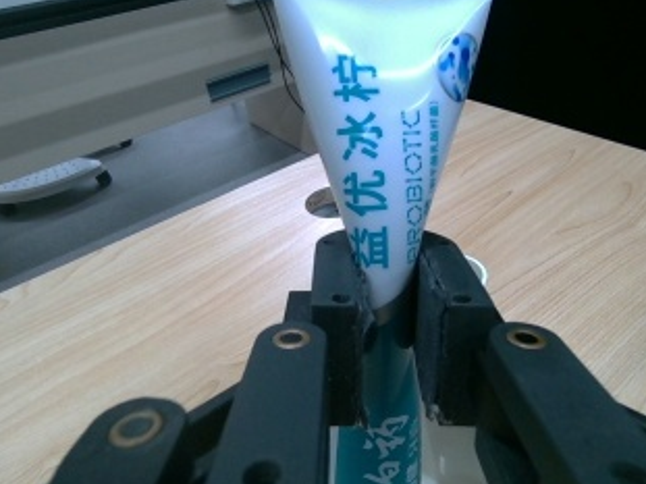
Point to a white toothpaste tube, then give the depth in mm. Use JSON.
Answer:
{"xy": [385, 119], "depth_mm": 77}

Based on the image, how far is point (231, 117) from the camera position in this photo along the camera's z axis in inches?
82.59

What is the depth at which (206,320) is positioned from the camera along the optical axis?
298 millimetres

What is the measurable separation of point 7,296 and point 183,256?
0.132 m

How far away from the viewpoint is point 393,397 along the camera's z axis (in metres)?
0.096

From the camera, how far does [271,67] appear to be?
55.19 inches

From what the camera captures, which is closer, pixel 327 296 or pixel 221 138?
pixel 327 296

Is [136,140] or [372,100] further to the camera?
[136,140]

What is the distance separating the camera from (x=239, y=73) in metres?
1.354

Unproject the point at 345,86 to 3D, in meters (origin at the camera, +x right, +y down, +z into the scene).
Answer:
(0.004, -0.026, 0.076)

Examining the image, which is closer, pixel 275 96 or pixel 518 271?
pixel 518 271

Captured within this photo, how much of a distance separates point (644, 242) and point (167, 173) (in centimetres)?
166.0

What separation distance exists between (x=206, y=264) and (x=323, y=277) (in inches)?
10.76

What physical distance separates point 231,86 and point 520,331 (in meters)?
1.407

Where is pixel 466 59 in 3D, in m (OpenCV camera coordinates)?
(0.025, -0.032, 0.077)

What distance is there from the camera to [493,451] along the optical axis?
70 millimetres

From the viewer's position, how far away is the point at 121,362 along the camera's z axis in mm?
278

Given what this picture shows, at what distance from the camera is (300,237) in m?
0.358
